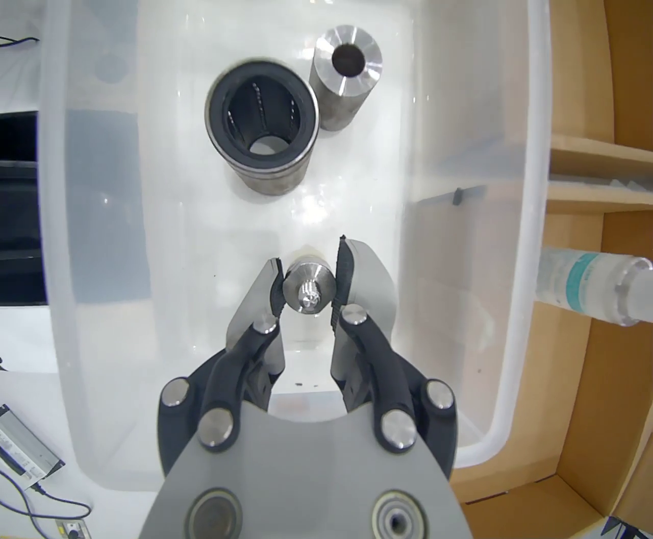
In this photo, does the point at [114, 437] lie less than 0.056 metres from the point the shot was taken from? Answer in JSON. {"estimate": false}
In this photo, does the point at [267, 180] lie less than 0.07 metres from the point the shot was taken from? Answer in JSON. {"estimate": false}
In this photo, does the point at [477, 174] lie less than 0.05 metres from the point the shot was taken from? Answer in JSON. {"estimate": false}
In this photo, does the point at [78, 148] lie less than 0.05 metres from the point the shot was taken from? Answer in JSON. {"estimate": false}
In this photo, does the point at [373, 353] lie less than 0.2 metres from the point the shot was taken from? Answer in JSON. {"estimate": true}
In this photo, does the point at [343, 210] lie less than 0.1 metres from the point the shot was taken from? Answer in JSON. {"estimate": false}
